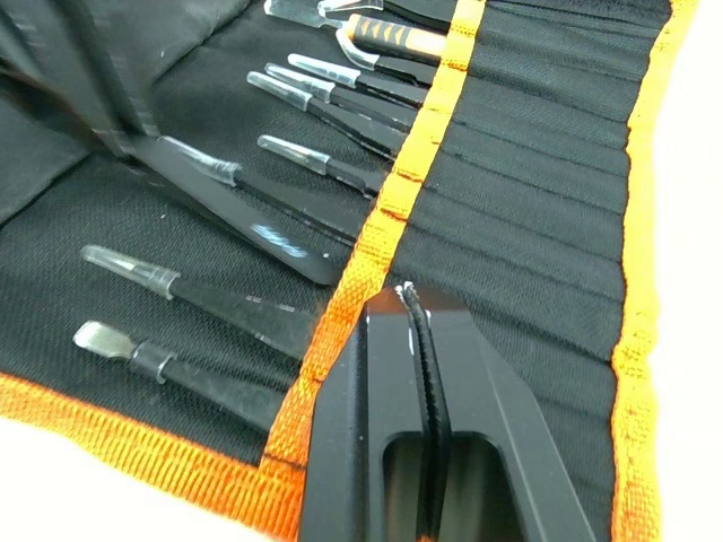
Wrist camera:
**Question:** Along the viewing direction, how far away is the spot at column 425, row 325 in mm? Just the number.
**Answer:** 75

**Question:** Compute the depth of the spot at column 58, row 230 in camera coordinates. Give it in mm. Just the number.
**Answer:** 111

**Question:** Compared with the spot at column 160, row 273, is the spot at column 467, row 88 closer to the camera?
**Answer:** No

**Question:** Guess how far the spot at column 678, row 59 is from the lens. Give it in mm. Just the number.
**Answer:** 154

**Question:** Tell me the distance from the viewpoint to the spot at column 282, row 127. Give it in mm. Just the number.
**Answer:** 136

**Question:** depth of the spot at column 46, row 72
Give it in mm. Just the number.
**Answer:** 93

**Question:** how far the spot at column 282, row 127 from the spot at column 425, row 325
Give it in mm. Just the number.
**Answer:** 88

